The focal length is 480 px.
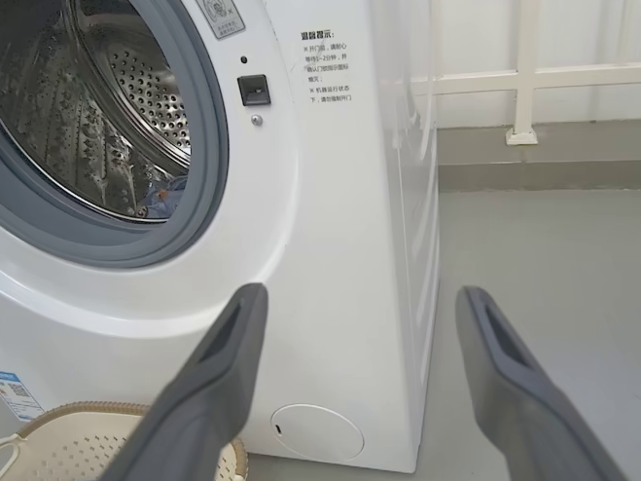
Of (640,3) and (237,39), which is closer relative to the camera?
(237,39)

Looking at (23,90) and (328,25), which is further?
(23,90)

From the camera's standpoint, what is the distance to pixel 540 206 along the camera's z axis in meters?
1.009

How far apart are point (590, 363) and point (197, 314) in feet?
1.763

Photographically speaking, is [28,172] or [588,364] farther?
[588,364]

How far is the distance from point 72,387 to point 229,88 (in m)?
0.461

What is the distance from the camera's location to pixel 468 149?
1.098 m

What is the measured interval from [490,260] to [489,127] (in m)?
0.459

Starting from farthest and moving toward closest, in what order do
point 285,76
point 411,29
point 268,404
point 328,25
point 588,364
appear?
point 588,364 → point 268,404 → point 411,29 → point 285,76 → point 328,25

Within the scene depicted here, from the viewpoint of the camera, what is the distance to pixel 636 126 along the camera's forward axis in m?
1.094

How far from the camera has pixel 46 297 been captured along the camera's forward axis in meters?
0.549

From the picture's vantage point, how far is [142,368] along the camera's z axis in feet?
1.824

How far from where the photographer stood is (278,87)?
0.343 meters

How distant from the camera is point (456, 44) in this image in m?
1.013

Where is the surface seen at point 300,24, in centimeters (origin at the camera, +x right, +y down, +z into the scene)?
(-1.3, -13.7, 30.0)

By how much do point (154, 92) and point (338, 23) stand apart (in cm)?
48.6

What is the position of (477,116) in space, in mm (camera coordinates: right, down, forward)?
(384, -303, 1140)

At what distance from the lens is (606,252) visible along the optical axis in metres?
0.844

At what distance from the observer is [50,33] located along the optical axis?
61.6 cm

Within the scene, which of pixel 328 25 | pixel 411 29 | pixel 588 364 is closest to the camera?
pixel 328 25

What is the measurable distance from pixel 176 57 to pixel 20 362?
0.474m

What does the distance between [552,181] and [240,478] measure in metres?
0.886

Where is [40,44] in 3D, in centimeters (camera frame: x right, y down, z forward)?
(-35.0, -24.5, 59.5)
